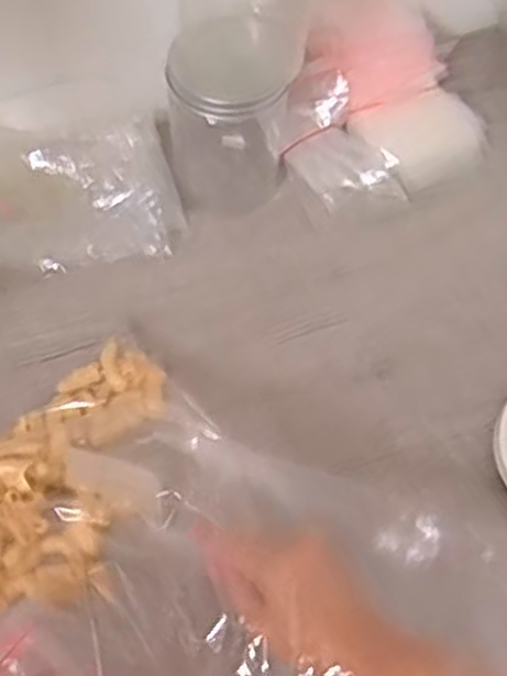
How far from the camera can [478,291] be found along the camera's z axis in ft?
2.146

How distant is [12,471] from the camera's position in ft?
1.703

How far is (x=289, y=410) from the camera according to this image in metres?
0.596

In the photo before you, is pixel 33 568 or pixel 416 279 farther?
pixel 416 279

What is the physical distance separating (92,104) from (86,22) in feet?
0.246

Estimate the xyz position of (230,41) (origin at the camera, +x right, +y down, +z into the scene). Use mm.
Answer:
(-18, -222, 606)

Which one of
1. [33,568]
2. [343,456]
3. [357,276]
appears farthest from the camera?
[357,276]

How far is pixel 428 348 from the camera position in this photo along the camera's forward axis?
0.623 metres

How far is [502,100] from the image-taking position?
754mm

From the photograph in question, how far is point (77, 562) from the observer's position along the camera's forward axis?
1.639 feet

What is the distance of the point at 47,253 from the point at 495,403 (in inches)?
14.53

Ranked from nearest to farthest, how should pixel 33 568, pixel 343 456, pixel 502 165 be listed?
pixel 33 568 < pixel 343 456 < pixel 502 165

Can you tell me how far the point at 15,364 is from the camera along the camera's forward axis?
60.0 cm

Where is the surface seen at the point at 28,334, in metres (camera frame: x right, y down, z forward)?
(-0.176, -0.002, 0.613)

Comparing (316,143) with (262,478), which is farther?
(316,143)

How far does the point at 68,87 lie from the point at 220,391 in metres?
0.285

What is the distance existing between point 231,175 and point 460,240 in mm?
202

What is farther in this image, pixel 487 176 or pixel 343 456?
pixel 487 176

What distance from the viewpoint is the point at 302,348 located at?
61.9cm

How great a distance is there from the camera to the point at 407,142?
2.264 ft

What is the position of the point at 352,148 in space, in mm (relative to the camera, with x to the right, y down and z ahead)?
(84, -161, 693)

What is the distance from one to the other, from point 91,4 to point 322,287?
27.9 cm

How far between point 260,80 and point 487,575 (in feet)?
1.267
